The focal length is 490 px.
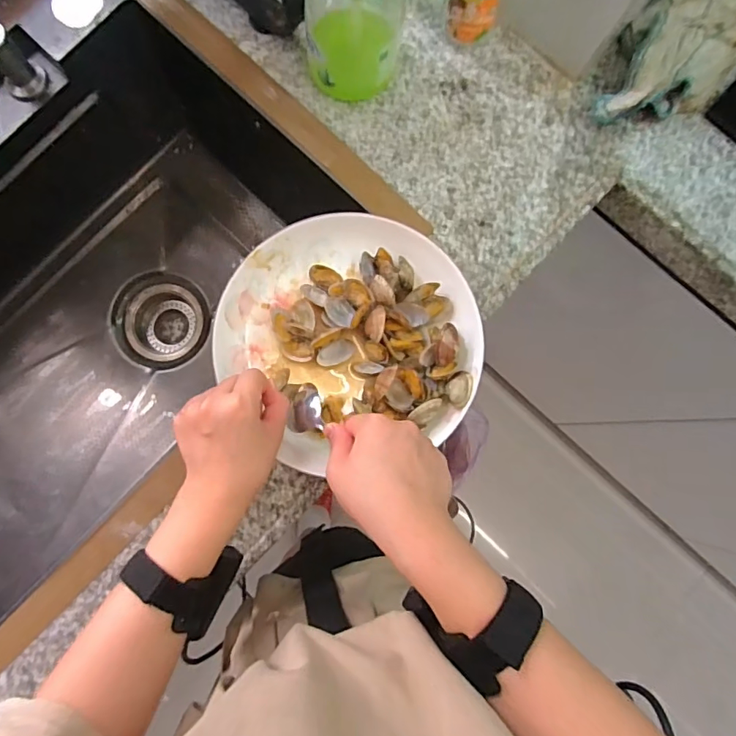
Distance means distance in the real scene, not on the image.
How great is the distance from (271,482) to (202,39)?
0.433 metres

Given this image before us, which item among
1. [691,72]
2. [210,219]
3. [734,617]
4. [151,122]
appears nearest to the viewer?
[691,72]

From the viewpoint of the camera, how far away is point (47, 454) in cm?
61.1

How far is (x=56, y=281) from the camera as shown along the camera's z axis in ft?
2.053

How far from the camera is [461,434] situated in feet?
3.263

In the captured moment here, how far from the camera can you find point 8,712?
272 millimetres

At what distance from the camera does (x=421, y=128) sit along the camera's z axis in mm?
487

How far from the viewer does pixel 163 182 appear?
0.649 meters

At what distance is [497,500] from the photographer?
4.638ft

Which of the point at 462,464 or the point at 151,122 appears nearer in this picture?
the point at 151,122

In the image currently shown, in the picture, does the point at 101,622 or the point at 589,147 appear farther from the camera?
the point at 589,147

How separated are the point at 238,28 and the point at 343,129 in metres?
0.150

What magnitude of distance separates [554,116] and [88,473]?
2.208 ft

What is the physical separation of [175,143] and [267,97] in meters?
0.228

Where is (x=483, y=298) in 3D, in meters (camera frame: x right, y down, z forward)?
(0.104, -0.064, 0.471)

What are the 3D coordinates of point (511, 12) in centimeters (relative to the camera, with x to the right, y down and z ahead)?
(13.2, -33.5, 49.1)

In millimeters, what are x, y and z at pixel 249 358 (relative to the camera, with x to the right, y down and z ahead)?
(-106, -8, 427)

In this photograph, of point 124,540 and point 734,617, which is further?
point 734,617

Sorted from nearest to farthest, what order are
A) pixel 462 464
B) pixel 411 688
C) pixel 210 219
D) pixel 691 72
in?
pixel 411 688 → pixel 691 72 → pixel 210 219 → pixel 462 464

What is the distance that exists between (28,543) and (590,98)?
2.647 feet

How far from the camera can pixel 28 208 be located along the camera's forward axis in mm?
571

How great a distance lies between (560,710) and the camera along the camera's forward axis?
256 millimetres

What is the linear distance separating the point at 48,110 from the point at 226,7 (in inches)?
8.35
